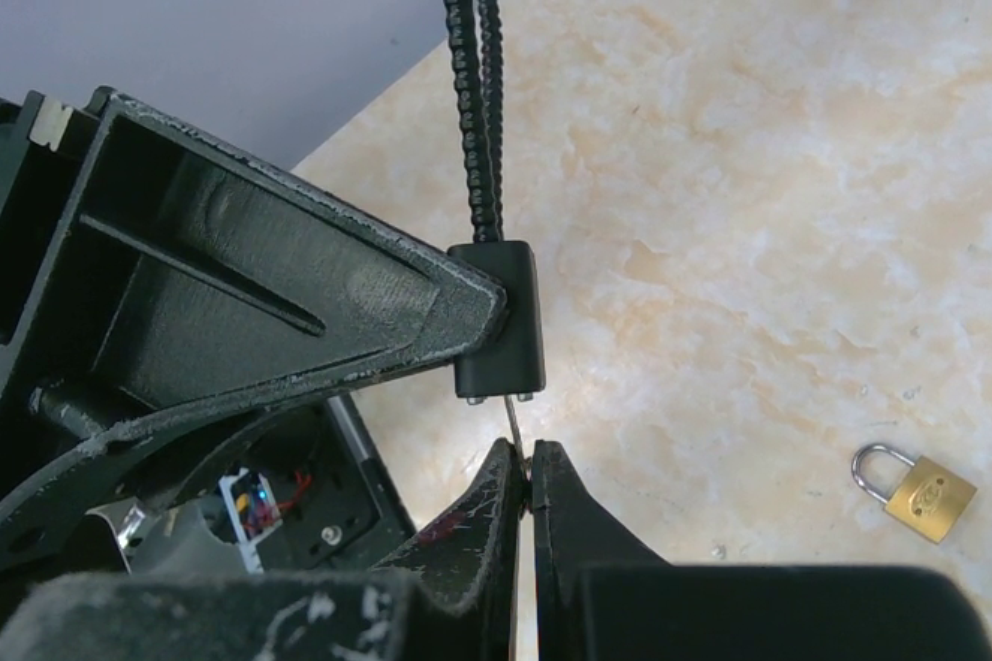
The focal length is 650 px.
Question: Looking at the picture, what's the actual width of the brass padlock at pixel (931, 497) in centimeters? Leave out the unit.
Answer: 3.6

Question: Give me the depth of the brass padlock at pixel (931, 497). Measure in centimeters. Leave out the unit.
Answer: 34.4

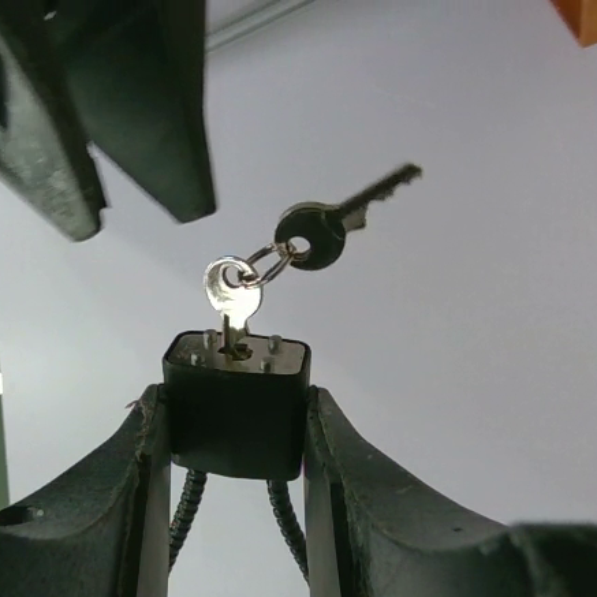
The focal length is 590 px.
Question: Looking at the picture, what's the actual width of the black padlock at pixel (235, 399) in centimeters? Leave out the unit.
Answer: 3.2

Question: Give me the depth of the black padlock at pixel (235, 399). Measure in centimeters. Leave out the unit.
Answer: 13.1

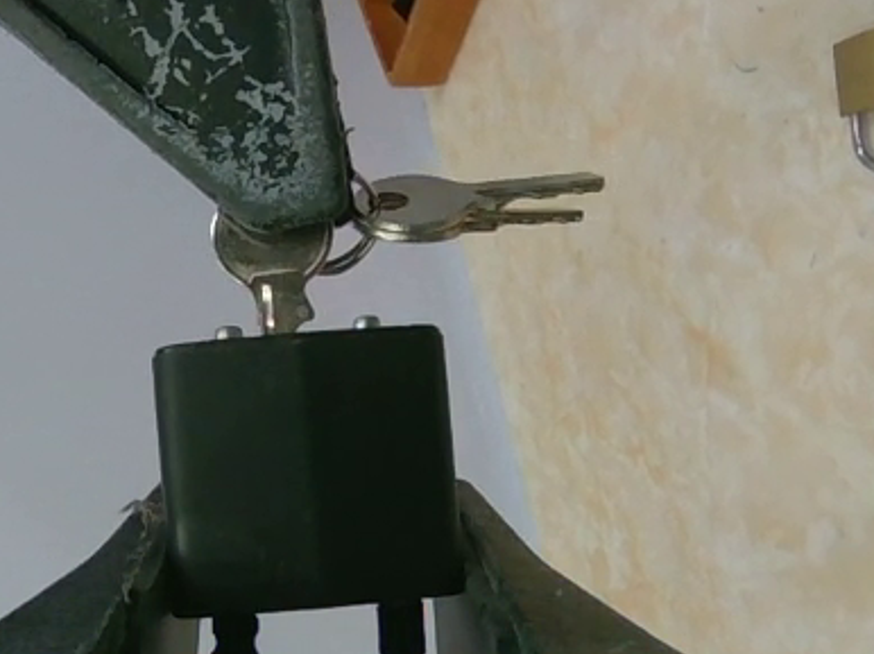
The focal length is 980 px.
Question: Give me the depth of the black padlock at pixel (302, 415). Measure in centimeters. Leave out the unit.
Answer: 10.7

